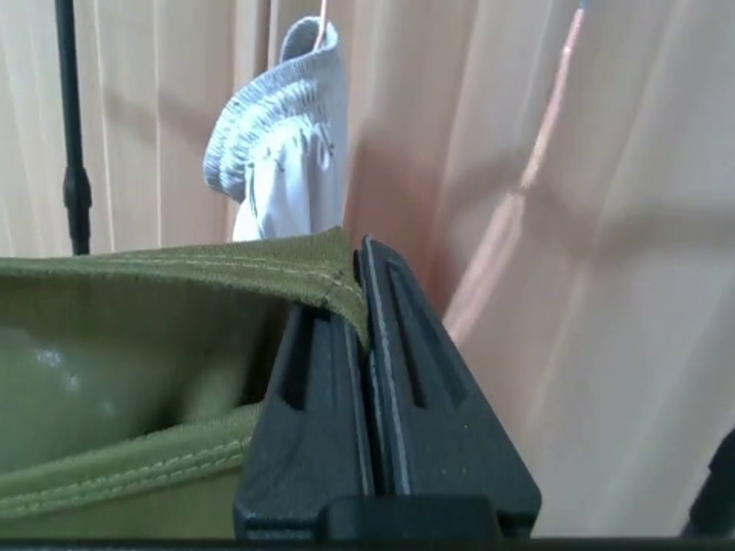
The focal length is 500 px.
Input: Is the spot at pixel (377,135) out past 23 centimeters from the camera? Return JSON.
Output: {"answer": true}
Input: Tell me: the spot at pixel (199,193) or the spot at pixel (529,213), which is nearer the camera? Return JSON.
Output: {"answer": "spot at pixel (529,213)"}
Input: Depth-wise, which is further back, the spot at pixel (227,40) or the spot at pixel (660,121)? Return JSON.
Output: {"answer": "spot at pixel (227,40)"}
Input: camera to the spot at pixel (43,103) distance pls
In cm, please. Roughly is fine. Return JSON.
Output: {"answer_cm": 71}
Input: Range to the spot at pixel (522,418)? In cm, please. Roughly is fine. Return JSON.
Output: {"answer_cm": 60}
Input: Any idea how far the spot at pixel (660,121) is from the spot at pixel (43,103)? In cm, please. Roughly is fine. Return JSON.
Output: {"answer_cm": 80}
